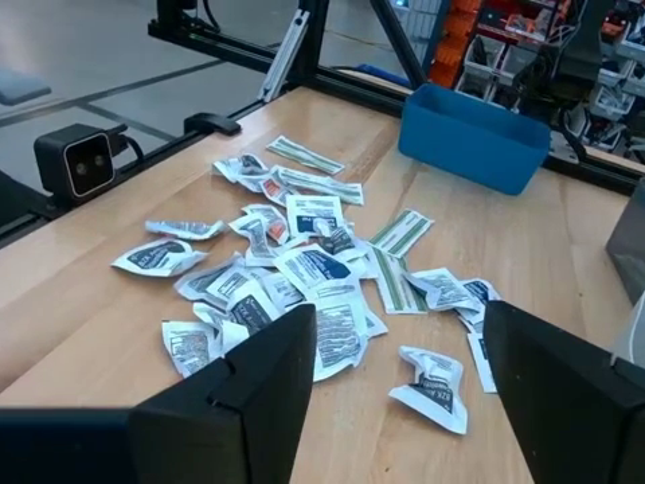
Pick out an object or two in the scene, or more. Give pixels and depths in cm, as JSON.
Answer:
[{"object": "blue bin", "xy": [476, 135], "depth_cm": 51.0}]

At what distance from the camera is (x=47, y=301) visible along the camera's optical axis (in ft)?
0.937

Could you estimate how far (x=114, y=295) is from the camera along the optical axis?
0.979ft

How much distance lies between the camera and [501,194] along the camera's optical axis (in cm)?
53.3

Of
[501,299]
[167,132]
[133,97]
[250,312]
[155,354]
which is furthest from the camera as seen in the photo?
[133,97]

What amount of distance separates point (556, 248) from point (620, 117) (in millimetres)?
1839

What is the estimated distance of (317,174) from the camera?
484mm

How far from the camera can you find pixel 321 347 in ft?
0.932

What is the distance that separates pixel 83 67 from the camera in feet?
8.899

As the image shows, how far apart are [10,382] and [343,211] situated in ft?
0.932

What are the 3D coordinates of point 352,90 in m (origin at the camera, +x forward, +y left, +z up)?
(0.688, -0.049, 0.240)

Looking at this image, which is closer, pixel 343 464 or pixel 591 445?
pixel 591 445

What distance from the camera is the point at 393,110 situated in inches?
26.59

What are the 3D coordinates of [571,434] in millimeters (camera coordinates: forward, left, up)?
(66, -40, -31)

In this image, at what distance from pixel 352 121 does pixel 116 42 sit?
3203mm

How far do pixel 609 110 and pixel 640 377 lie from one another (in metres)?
2.234

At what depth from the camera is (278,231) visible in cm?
37.8

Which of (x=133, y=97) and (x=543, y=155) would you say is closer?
(x=543, y=155)
